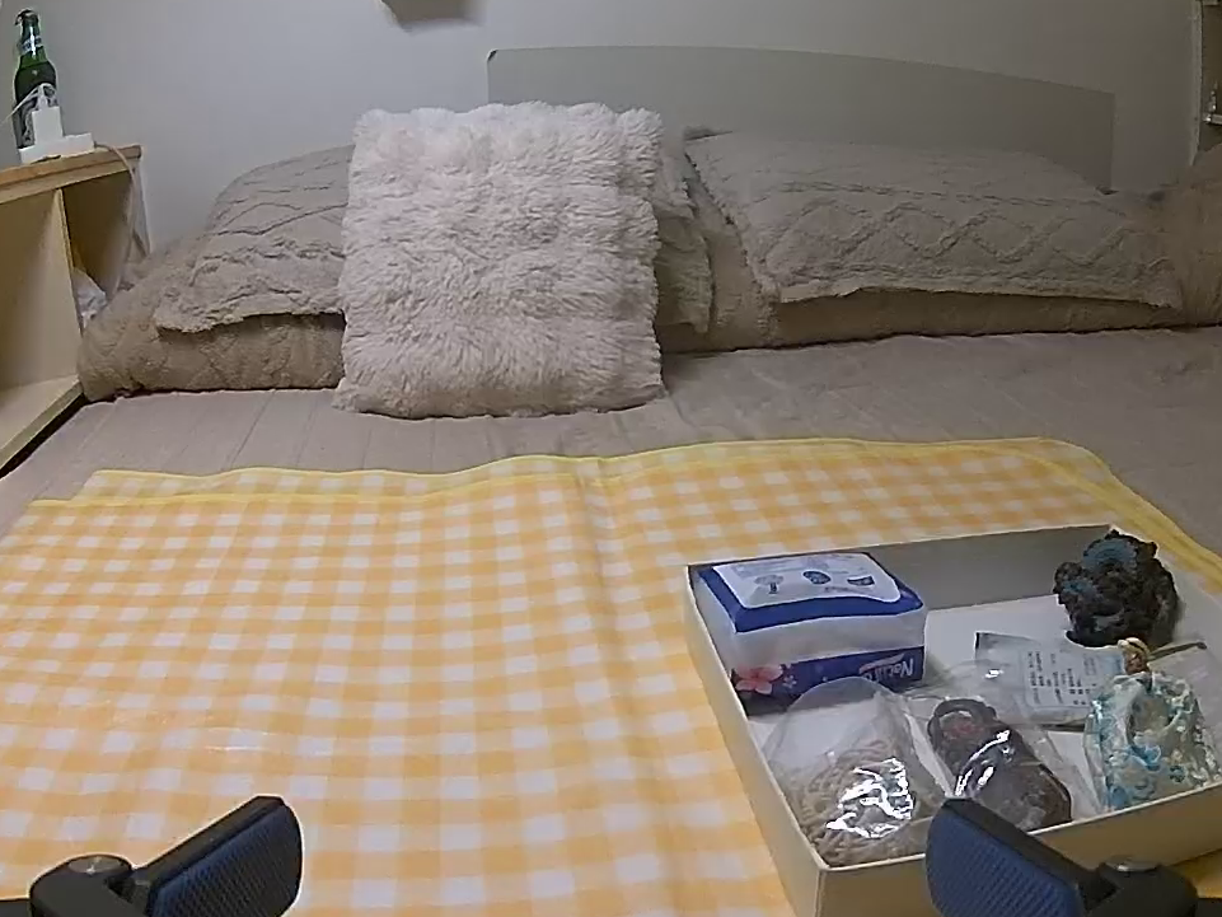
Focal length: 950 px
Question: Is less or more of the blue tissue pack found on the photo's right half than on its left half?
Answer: more

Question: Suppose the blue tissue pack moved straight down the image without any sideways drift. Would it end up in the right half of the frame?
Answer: yes

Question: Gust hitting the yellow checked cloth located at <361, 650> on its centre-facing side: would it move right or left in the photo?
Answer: left

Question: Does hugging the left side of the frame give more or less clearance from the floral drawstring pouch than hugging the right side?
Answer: more

